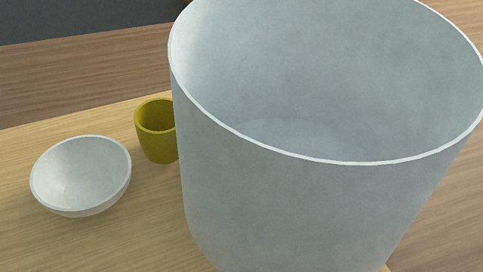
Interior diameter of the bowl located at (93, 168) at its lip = 8.1 cm
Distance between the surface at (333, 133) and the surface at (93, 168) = 25.5 cm
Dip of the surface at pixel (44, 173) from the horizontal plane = 68 degrees
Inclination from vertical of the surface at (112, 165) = 42 degrees
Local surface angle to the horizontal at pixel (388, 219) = 90 degrees
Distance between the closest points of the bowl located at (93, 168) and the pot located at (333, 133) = 4.5 cm
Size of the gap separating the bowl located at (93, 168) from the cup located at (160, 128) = 1.8 cm
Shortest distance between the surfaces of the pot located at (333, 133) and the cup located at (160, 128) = 1.1 cm
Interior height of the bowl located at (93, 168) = 3.0 cm
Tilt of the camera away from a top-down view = 43 degrees
